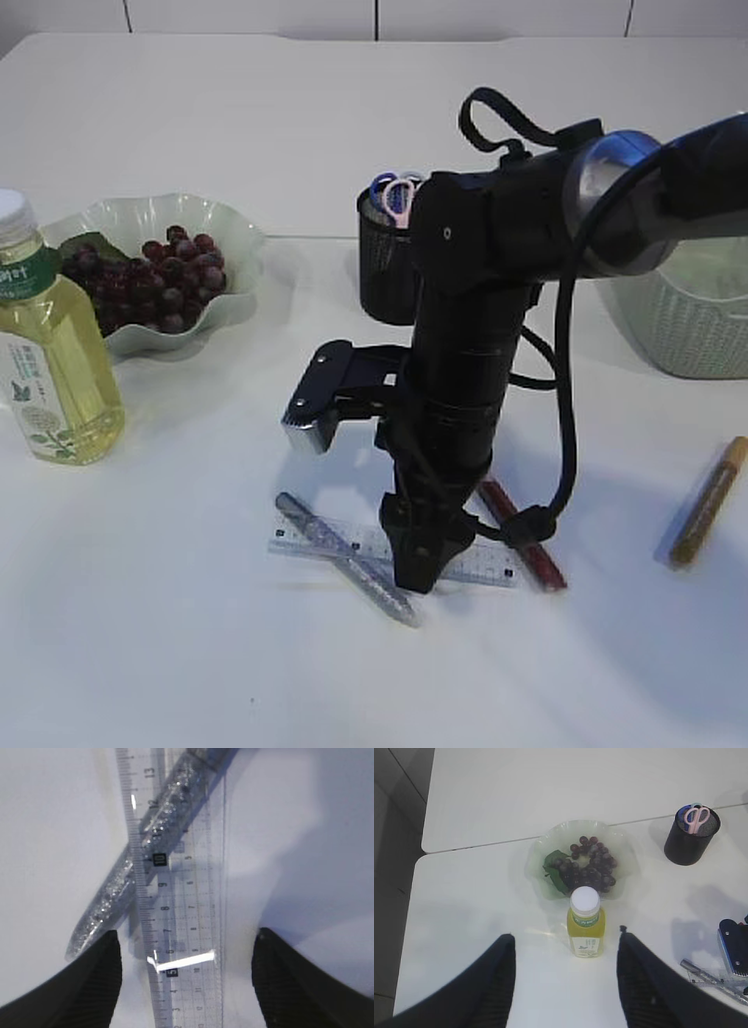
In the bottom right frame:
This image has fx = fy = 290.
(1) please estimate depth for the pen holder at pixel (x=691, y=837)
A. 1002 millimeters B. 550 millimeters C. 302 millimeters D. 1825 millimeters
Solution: B
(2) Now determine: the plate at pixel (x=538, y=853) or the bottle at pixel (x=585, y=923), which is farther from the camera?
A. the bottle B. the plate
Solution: B
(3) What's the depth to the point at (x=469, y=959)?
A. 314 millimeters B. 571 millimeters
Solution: B
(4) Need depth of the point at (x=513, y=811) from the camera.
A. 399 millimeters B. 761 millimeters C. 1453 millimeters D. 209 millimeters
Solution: B
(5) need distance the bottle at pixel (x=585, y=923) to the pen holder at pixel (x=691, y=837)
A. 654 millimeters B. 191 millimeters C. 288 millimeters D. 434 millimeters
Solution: C
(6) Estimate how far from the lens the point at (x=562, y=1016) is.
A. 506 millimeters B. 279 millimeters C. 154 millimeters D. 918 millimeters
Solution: A
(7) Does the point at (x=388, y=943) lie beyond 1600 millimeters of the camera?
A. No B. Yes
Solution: A
